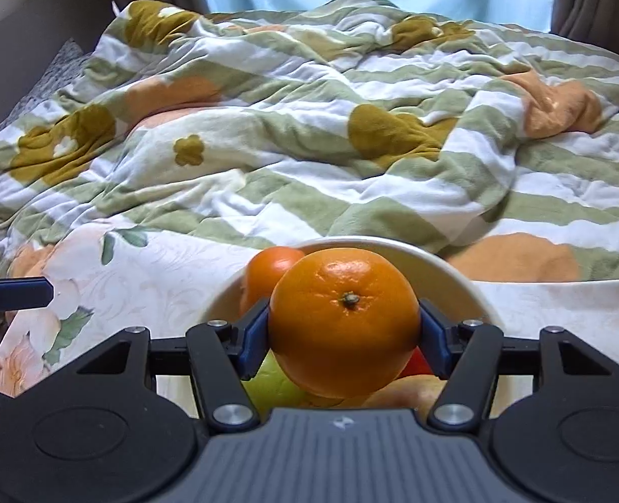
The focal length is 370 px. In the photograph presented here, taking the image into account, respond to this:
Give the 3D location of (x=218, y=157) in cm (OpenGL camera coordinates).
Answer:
(-16.1, 16.2, -63.3)

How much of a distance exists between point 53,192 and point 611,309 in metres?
0.965

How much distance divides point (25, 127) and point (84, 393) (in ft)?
3.424

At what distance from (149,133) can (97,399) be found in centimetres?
73.6

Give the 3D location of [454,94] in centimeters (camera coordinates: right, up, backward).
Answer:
(27.4, 29.6, -63.2)

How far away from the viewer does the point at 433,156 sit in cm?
50.2

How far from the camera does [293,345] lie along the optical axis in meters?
0.113

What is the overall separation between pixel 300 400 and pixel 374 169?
0.449 meters

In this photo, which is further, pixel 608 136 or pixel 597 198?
pixel 608 136

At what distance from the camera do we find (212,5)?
1.250 metres

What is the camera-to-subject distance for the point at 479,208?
0.444m

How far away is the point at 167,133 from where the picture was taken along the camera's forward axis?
26.03 inches

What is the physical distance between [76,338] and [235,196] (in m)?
0.372

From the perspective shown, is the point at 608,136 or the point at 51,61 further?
the point at 51,61

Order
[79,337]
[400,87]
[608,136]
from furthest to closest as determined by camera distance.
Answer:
1. [400,87]
2. [608,136]
3. [79,337]

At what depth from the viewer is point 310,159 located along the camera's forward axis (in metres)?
0.616

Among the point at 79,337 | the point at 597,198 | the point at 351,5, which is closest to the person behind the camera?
the point at 79,337

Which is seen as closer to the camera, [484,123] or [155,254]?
[155,254]

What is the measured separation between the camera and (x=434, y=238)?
438 mm

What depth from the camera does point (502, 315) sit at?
0.232m

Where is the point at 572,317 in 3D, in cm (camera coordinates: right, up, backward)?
(18.2, -5.1, -21.5)

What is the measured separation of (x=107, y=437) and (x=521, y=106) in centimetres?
68.2

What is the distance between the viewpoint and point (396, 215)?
0.433 meters
